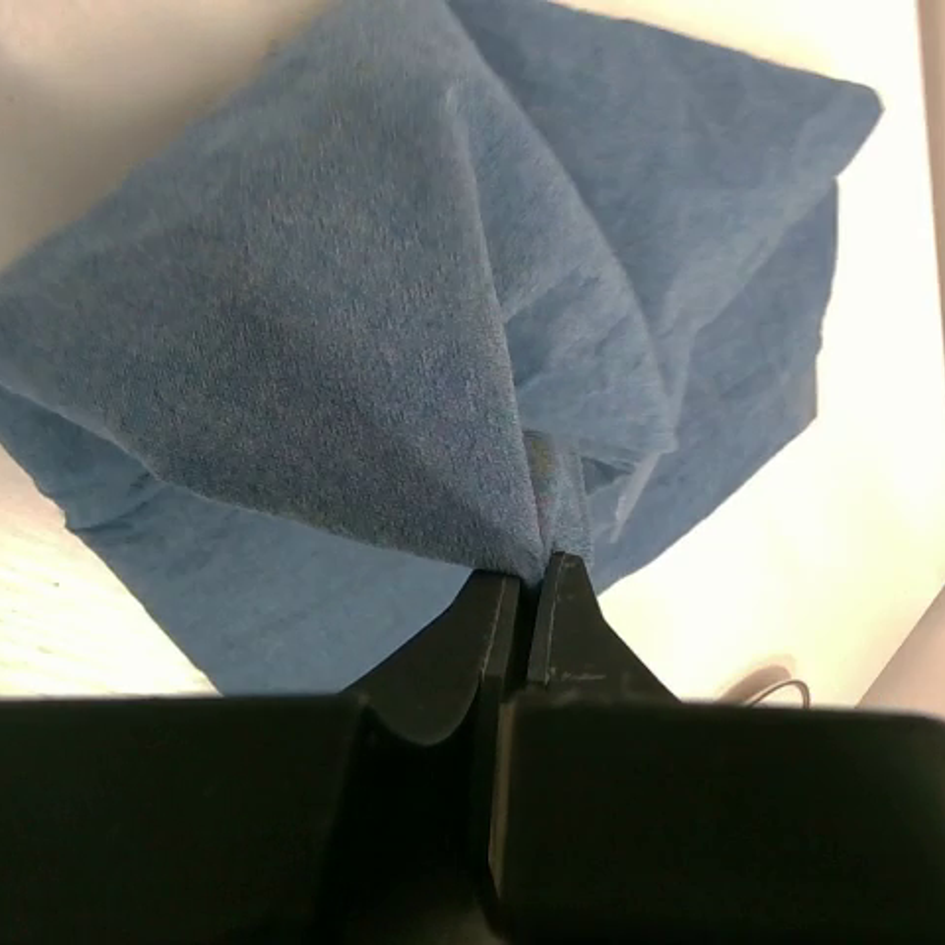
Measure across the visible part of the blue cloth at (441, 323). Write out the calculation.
True size ≈ 31.4 cm
Edge pixels: (119, 576), (770, 66)
Apparent size = √((770 - 119)² + (576 - 66)²) = 827 px
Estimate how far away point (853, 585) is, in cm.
73.1
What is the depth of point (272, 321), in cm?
15.9
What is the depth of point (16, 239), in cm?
19.2
